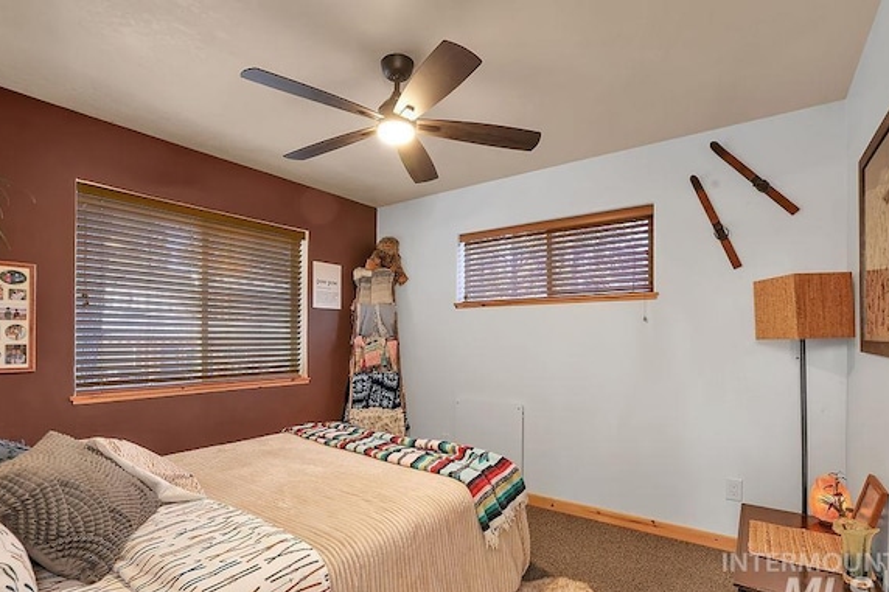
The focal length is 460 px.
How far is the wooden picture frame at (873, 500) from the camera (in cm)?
157.8
